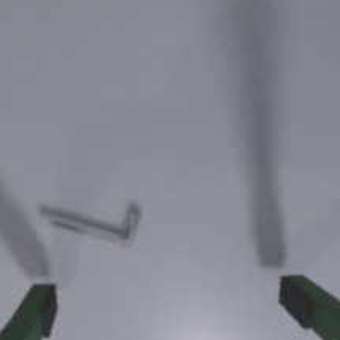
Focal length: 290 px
Question: Distance of the point at (207, 216) from camera < 10 centimeters? Return a boolean.
Answer: False

Question: Can you tell how far the hex key at (97, 232) is from the camera?
Answer: 12.6 centimeters

Question: I want to know how far the point at (250, 313) is from the camera.
Answer: 15.1 centimeters

Question: Say the depth of the point at (24, 147).
Answer: 11.9 centimeters

Question: Camera distance of the point at (80, 223)?
Answer: 12.8 centimeters

